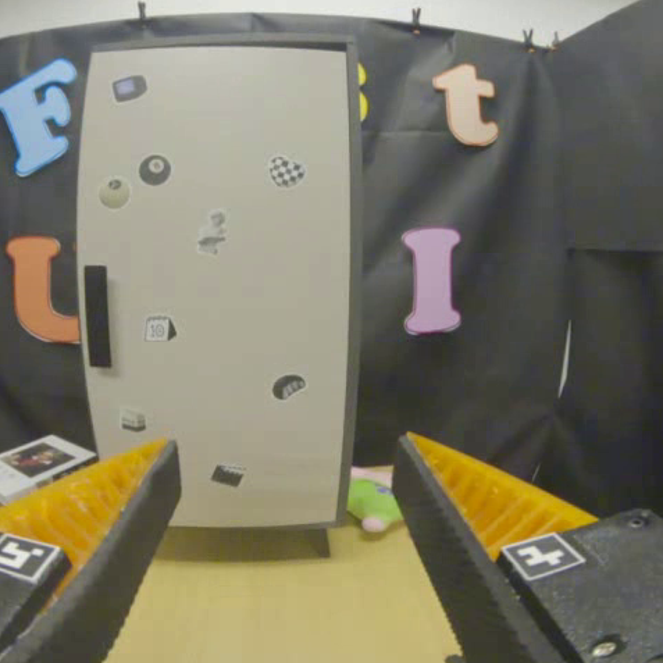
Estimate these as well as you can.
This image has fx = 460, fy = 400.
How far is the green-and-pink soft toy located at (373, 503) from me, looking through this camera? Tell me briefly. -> Maybe 74.6 cm.
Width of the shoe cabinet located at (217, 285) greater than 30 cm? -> yes
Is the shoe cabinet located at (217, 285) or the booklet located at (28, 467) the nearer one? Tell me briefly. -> The shoe cabinet is closer.
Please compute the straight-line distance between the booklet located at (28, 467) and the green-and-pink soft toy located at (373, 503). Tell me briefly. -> My estimate is 67.3 cm.
